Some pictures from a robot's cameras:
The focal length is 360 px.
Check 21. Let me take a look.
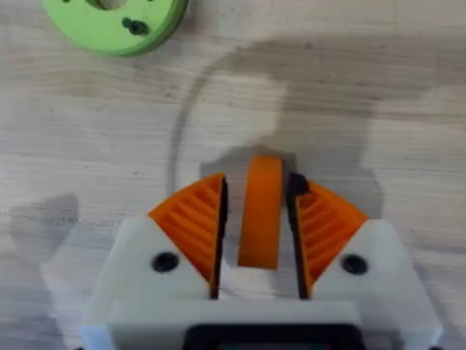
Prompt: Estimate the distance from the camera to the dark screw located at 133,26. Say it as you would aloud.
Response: Eight inches.

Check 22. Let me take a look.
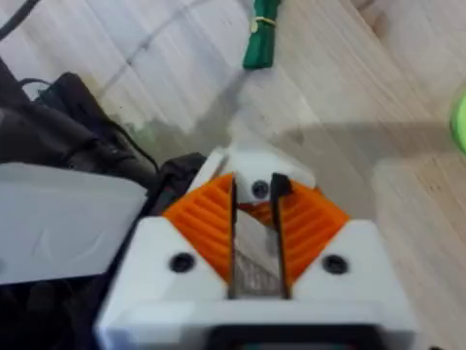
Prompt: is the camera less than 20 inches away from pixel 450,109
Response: Yes.

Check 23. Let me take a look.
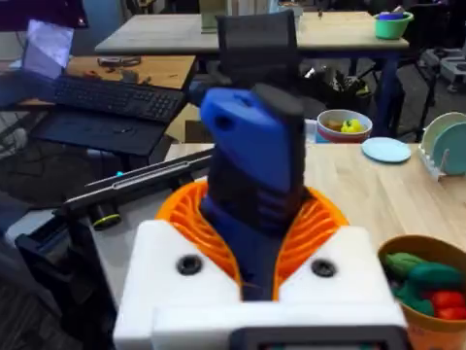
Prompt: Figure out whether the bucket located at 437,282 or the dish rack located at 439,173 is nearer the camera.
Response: The bucket.

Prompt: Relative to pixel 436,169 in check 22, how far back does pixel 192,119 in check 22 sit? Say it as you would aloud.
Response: Two inches.

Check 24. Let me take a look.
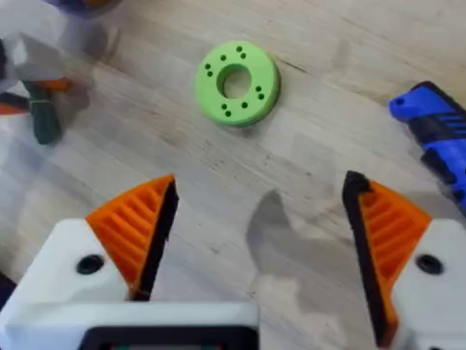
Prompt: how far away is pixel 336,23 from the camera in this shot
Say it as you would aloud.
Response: Fourteen inches.

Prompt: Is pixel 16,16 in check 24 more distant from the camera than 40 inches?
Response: No.

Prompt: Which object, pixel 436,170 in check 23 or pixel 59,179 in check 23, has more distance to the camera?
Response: Pixel 59,179 in check 23.

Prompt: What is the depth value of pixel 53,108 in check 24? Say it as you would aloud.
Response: Eighteen inches.

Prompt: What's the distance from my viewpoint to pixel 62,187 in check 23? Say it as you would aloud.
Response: Ninety-two inches.

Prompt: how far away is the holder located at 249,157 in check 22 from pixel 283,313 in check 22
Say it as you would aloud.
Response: Four inches.

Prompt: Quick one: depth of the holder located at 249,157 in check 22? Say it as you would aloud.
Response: Eight inches.

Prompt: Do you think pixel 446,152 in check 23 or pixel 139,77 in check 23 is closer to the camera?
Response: Pixel 446,152 in check 23.

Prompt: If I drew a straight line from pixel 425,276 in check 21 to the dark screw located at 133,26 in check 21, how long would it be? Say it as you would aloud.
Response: Ten inches.

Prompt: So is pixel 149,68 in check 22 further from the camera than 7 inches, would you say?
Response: Yes.

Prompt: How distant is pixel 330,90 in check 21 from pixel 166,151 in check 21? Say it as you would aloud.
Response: Five inches.

